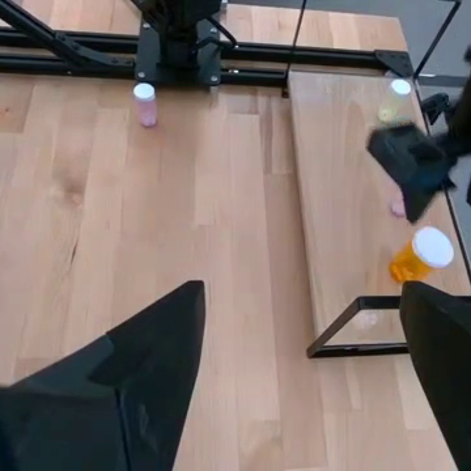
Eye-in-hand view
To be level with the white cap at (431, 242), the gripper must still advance 316 mm.
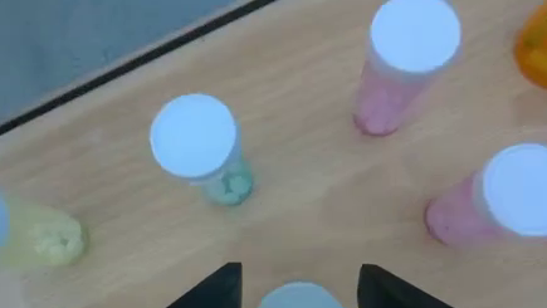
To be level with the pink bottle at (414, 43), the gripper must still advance 34 mm.
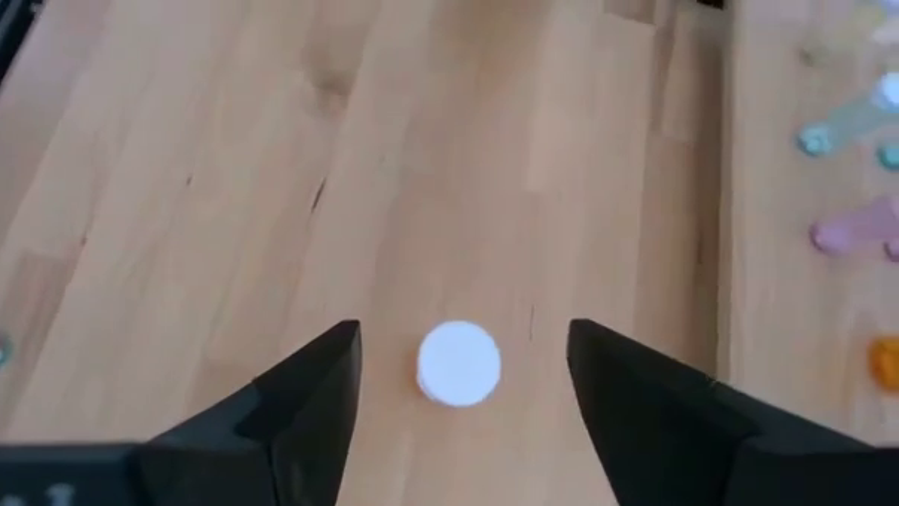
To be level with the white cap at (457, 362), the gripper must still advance 123 mm.
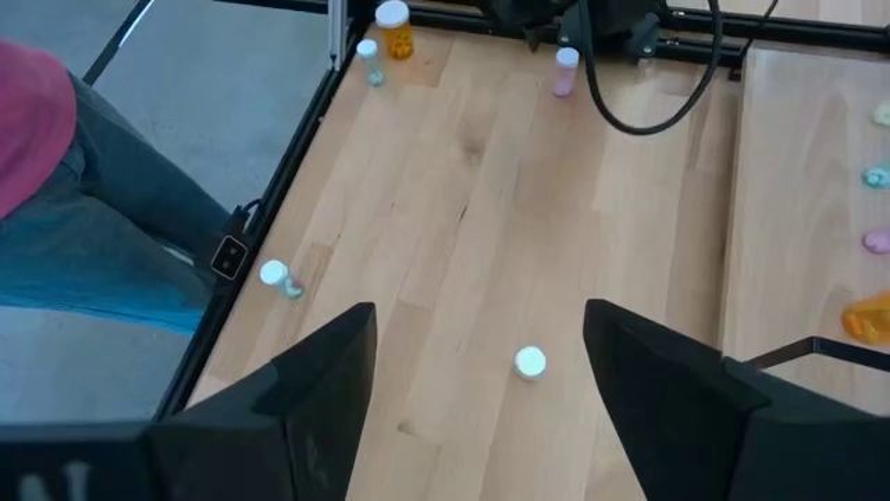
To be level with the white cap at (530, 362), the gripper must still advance 246 mm.
